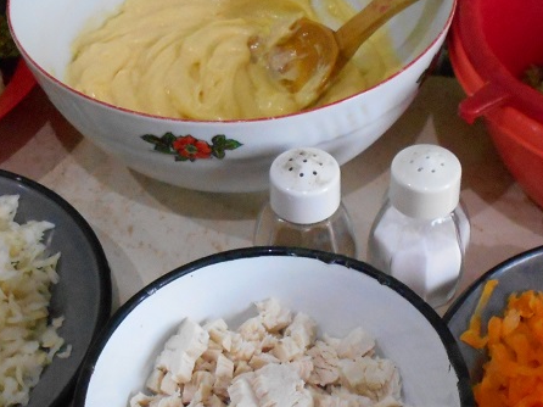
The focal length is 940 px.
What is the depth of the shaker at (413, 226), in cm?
45.4
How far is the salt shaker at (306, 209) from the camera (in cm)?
45.5
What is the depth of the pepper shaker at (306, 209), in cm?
45.5
